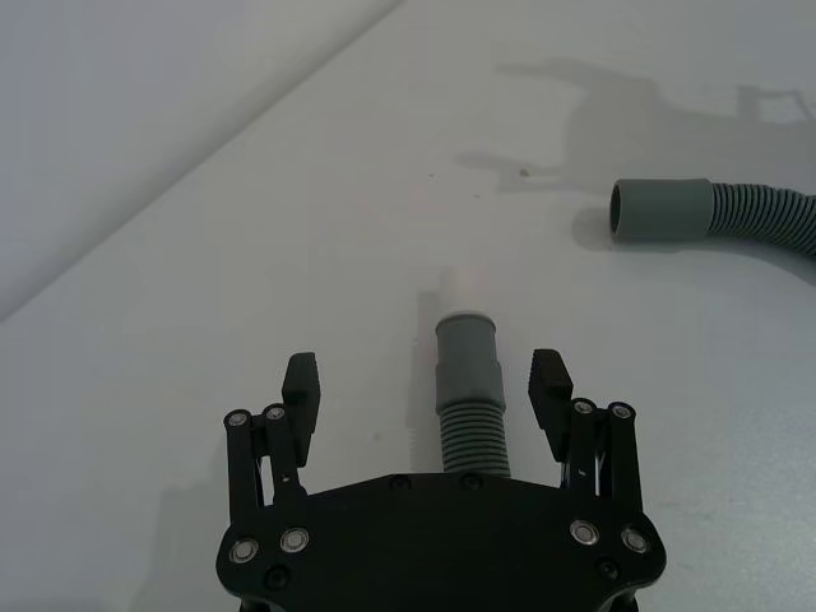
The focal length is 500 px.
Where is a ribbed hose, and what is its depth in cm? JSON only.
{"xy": [766, 213], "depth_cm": 23.5}
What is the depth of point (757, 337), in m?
0.237
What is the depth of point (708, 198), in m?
0.237
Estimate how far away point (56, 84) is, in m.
0.264
